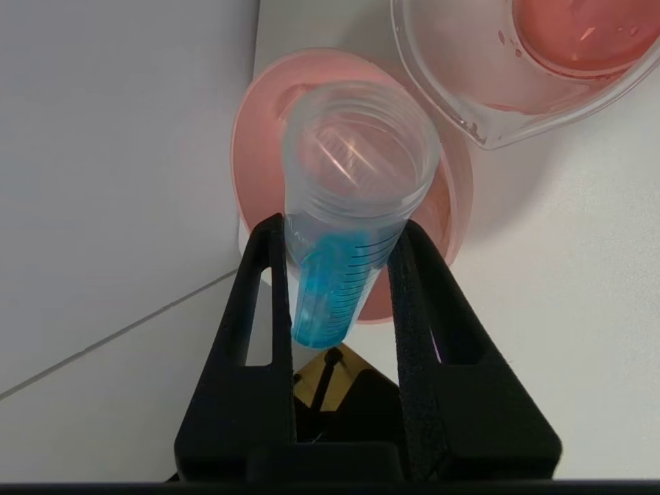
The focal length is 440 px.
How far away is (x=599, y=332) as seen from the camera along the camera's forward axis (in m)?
0.256

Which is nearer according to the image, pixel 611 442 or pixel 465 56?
pixel 465 56

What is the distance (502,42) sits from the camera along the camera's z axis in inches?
8.83

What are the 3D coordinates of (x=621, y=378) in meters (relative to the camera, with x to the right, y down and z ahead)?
(0.163, 0.073, 0.259)

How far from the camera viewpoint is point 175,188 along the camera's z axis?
0.337 m

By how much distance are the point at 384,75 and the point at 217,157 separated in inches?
7.93

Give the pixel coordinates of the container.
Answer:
(484,102)

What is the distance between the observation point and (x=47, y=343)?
314 millimetres

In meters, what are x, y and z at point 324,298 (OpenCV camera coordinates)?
(-0.002, 0.015, 0.129)

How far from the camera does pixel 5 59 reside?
0.676ft

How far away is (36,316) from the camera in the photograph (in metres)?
0.294

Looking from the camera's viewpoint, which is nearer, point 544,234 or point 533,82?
point 533,82

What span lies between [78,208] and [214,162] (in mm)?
114

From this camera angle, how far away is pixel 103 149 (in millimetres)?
271

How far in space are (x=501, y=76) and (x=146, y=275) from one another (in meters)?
0.295

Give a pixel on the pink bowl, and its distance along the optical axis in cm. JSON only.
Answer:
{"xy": [256, 152], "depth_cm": 27.9}

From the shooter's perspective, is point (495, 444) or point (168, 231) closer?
point (495, 444)

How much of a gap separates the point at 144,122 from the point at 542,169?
0.797 ft

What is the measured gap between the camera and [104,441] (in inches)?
17.11
